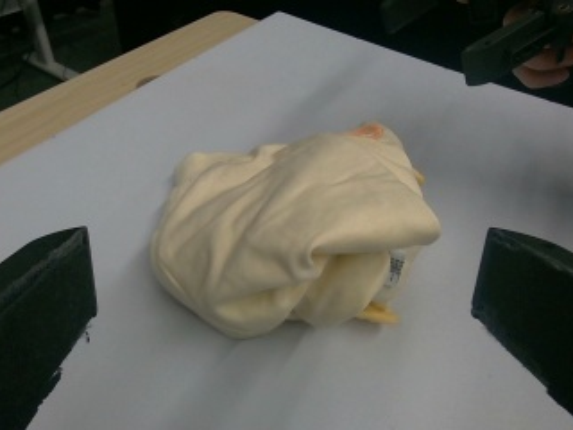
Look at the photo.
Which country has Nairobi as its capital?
Kenya

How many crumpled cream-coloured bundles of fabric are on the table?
There is one.

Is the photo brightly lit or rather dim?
It is rather dim, with the background especially dark.

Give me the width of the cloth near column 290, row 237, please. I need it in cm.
15cm

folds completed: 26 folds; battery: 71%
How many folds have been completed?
26 folds have been completed.

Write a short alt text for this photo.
A crumpled cream-coloured piece of fabric lies on a pale tabletop between two dark gripper jaws.

